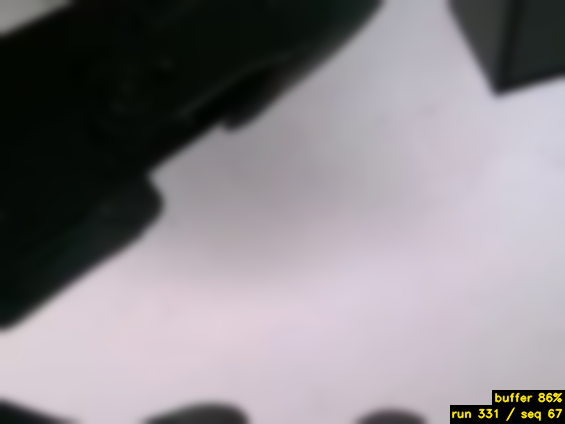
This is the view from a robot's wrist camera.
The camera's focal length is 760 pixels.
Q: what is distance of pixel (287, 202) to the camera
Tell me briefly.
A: Around 30.1 cm.
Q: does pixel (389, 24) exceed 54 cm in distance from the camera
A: no
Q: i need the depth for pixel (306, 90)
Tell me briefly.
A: 25.2 cm or so.
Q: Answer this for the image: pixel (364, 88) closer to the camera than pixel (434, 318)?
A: yes
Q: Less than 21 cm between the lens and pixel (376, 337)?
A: no
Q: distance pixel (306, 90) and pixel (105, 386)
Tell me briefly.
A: It comes to 22.9 cm.
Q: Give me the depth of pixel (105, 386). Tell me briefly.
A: Approximately 40.6 cm.
